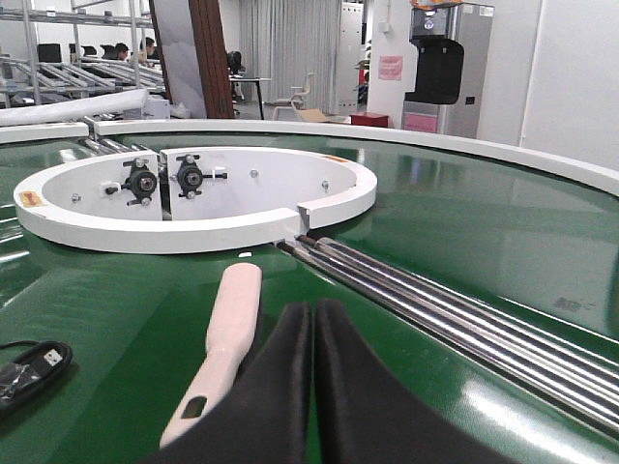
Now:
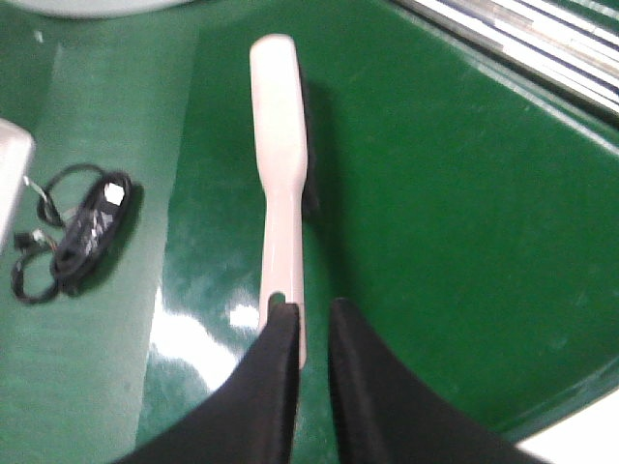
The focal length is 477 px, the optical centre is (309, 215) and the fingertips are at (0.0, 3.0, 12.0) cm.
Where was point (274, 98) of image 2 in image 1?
[236, 293]
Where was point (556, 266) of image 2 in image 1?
out of view
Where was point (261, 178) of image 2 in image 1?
[207, 341]
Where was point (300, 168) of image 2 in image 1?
[246, 337]
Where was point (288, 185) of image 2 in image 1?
[232, 345]
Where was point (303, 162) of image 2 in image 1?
[250, 335]
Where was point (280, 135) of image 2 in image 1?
[235, 316]
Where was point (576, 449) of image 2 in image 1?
out of view
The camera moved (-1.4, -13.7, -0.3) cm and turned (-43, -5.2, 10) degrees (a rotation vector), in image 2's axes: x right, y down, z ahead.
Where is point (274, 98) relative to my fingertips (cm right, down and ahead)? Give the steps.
Match in image 1: (236, 293)
Lens distortion: small
Without the rotation = (236, 293) rotated by (43, 5.2, -10) degrees = (254, -89)
Disparity in y = -89 - 98 = -187 px
Pixels from centre = -89 - 215 = -304 px
Depth = (focal length * move down - pixels from centre * move ahead) / disparity = (477 * (-13.7) - (-304) * (-0.3)) / (-187) = (-6534.9 - 91.2) / (-187) = -6626.1 / (-187) = 35.4 cm
Right of the camera = (x - centre x) * depth / focal length = (274 - 309) * 35.4 / 477 = -2.6 cm
Down from the camera = (y - centre y) * depth / focal length = (98 - 215) * 35.4 / 477 = -8.7 cm
Offset = (right, down, depth) - fingertips = (-2.6, -8.7, 35.4) - (0.0, 3.0, 12.0) = (-2.6, -11.7, 23.4) cm
Between the fingers? no
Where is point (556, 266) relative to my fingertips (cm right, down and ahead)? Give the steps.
Match in image 1: out of view, so can't triangulate
Estimated depth ≈ 32.0 cm
Right of the camera ≈ 16.4 cm
Down from the camera ≈ 3.4 cm
Offset = (right, down, depth) - fingertips = (16.4, 3.4, 32.0) - (0.0, 3.0, 12.0) = (16.4, 0.4, 20.0) cm
Between the fingers? no
